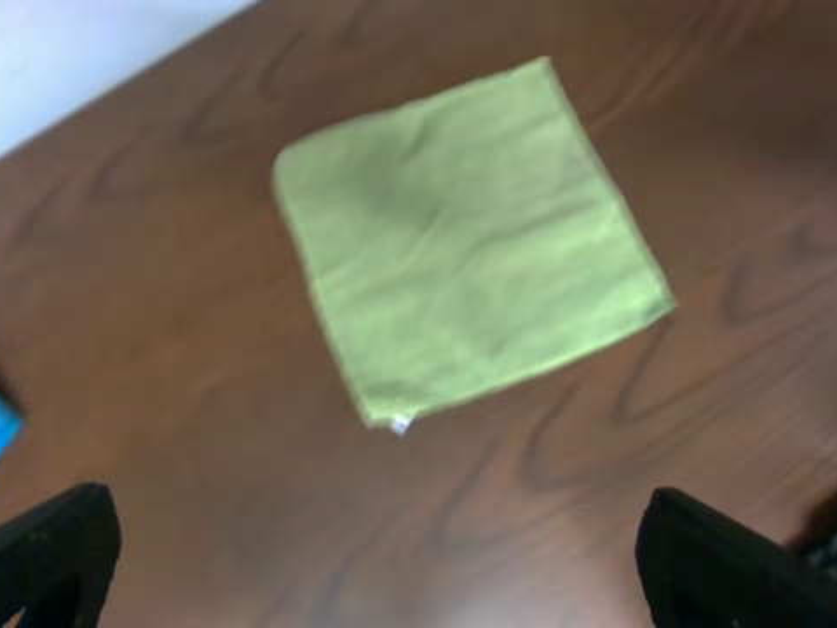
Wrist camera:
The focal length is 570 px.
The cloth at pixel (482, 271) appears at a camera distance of 53.5 centimeters.
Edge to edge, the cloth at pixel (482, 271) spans 30.8 centimeters.
